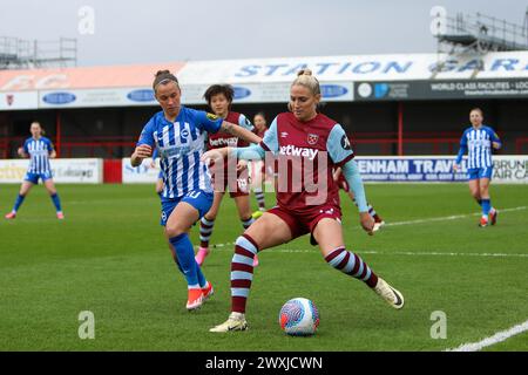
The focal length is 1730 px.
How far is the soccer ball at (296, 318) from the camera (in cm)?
1306.2
